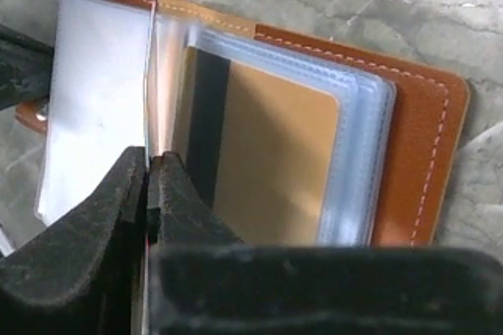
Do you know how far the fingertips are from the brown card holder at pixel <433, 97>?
0.064 m
